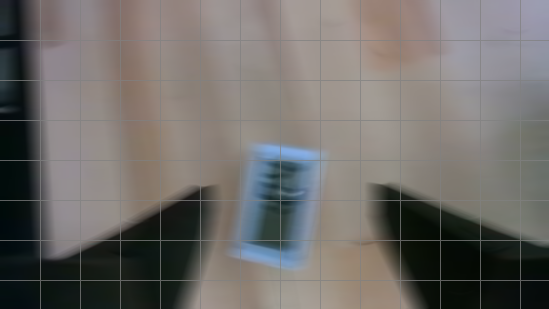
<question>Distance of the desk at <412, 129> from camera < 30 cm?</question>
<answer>yep</answer>
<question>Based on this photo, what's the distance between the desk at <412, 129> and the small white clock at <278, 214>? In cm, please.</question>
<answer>approx. 8.9 cm</answer>
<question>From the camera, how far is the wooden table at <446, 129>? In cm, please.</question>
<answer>approx. 15.4 cm</answer>
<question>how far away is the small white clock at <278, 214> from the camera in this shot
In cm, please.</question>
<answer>approx. 14.6 cm</answer>
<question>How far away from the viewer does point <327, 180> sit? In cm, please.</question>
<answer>approx. 16.1 cm</answer>
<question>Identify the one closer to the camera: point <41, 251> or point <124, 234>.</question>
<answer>point <124, 234></answer>
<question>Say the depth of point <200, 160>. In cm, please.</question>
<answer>approx. 17.6 cm</answer>
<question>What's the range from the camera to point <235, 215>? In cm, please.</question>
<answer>approx. 16.8 cm</answer>
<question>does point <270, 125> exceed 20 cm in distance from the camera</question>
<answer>nope</answer>
